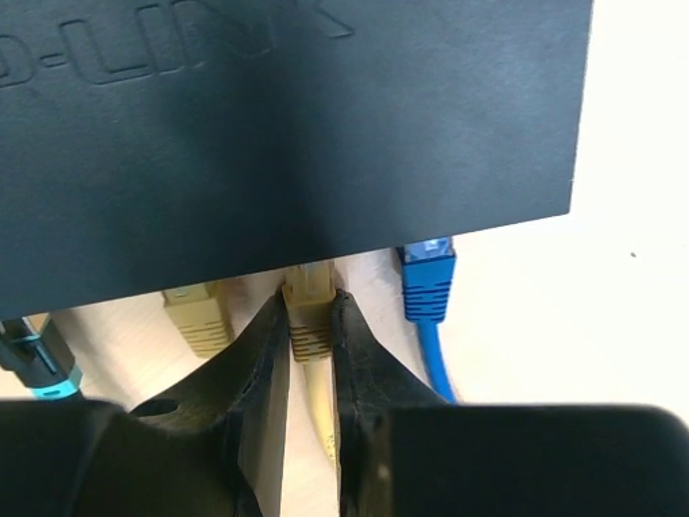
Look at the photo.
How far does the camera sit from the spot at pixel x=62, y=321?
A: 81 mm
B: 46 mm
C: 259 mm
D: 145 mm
D
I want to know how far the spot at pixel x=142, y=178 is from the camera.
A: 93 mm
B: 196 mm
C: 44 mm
A
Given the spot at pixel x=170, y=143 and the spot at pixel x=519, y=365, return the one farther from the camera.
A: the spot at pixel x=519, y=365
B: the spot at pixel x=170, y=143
A
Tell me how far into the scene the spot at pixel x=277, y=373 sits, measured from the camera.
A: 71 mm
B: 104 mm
B
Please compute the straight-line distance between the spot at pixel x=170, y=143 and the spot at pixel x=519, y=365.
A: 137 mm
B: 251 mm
A
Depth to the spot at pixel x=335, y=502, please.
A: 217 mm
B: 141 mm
A
